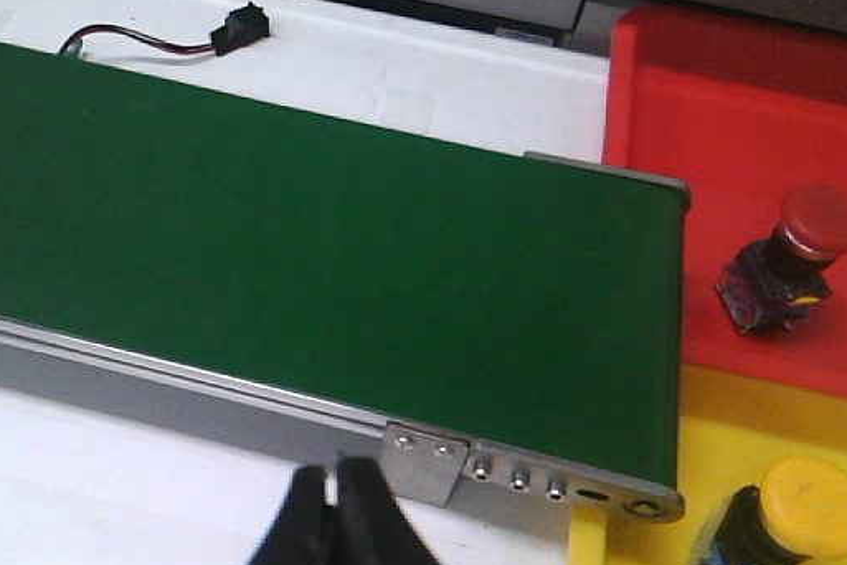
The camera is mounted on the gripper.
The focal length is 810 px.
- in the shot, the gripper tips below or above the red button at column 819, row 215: below
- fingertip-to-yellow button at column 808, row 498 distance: 25.0 centimetres
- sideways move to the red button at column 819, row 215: right by 21.2 centimetres
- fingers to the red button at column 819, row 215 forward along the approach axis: 25.7 centimetres
